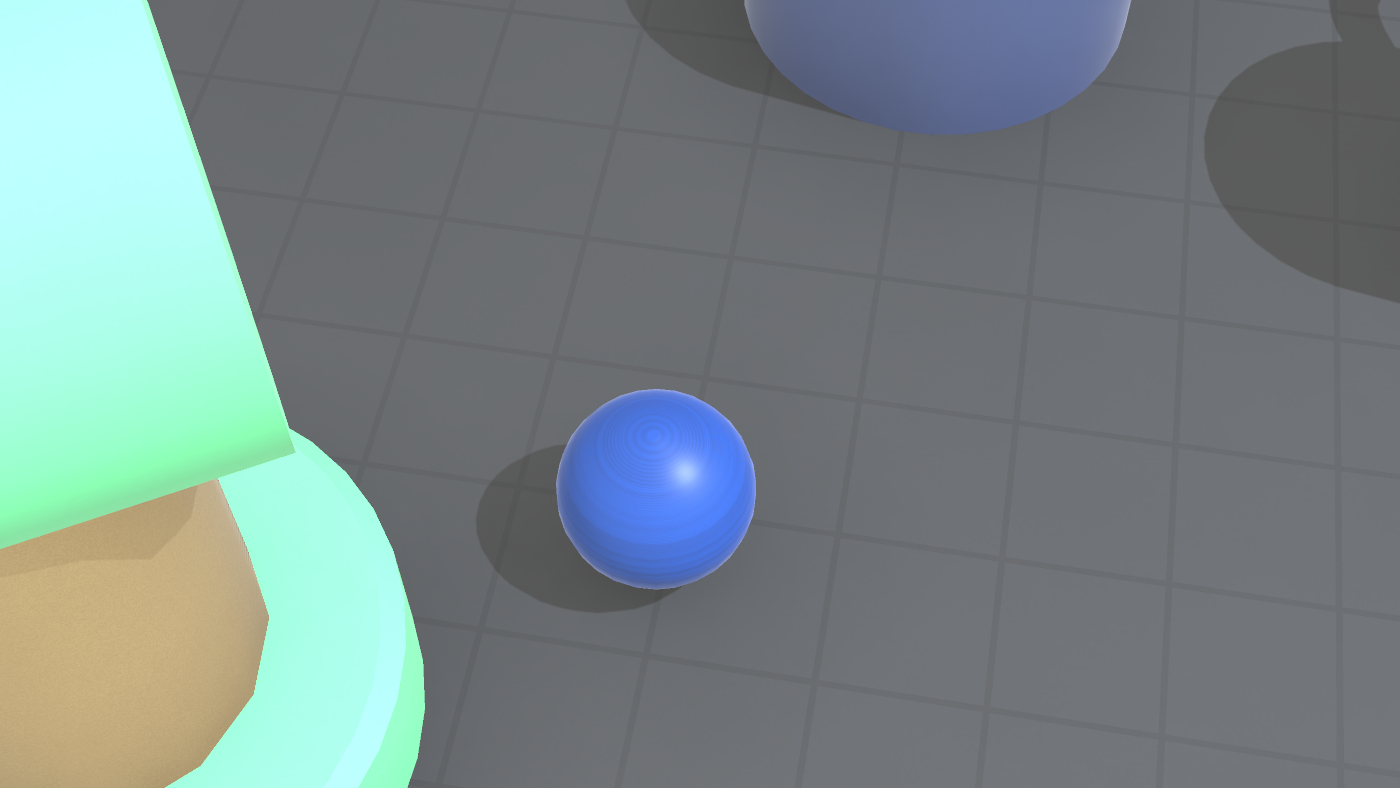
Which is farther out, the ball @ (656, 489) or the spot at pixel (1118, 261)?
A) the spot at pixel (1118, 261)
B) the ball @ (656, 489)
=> A
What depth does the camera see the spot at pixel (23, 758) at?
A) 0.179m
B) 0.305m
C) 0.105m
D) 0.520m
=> B
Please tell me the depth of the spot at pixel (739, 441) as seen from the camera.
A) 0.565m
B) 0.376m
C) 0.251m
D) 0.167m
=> B
